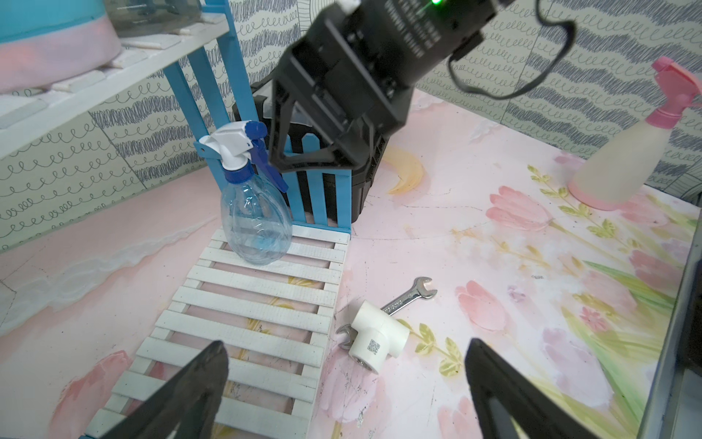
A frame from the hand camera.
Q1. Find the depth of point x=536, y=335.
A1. Around 12.1 in.

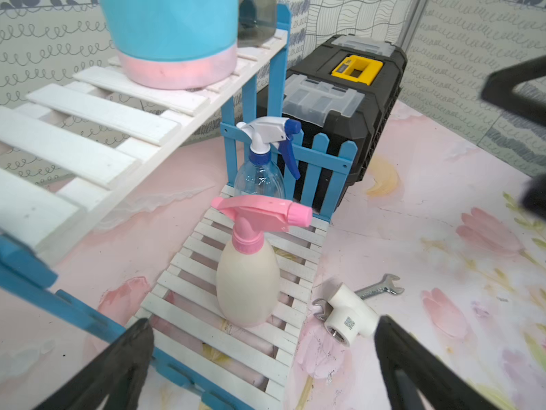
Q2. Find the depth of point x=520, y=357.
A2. Around 12.8 in.

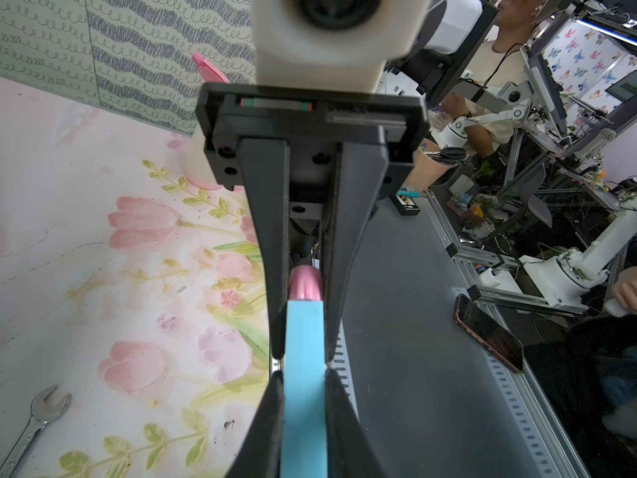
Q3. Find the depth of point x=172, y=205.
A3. Around 18.2 in.

